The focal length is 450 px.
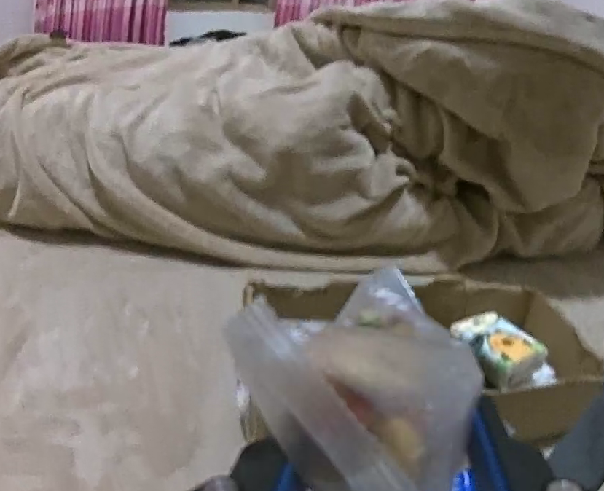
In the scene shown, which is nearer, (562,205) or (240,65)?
(562,205)

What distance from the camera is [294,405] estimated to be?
7.9cm

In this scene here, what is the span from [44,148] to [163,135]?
168 millimetres

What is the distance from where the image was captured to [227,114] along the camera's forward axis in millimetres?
484

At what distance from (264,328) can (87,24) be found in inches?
118.70

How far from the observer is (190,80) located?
581 mm

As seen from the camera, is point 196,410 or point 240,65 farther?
point 240,65

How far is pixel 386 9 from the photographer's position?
474 mm

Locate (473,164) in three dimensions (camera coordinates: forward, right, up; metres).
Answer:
(0.488, 0.196, 0.098)

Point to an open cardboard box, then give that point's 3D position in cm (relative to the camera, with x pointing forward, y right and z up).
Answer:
(567, 401), at (26.0, 18.4, -10.8)

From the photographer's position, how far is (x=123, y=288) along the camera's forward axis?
427 mm

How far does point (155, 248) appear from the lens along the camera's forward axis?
0.502 metres

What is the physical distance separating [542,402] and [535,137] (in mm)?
291

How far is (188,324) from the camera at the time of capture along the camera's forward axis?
38.6 centimetres

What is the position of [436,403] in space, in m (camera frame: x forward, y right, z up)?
(0.095, 0.030, -0.036)

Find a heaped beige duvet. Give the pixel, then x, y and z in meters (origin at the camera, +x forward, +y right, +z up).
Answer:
(283,146), at (0.450, -0.020, 0.100)

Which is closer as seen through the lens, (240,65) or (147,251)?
(147,251)

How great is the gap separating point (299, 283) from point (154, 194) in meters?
0.191

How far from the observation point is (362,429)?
0.078m
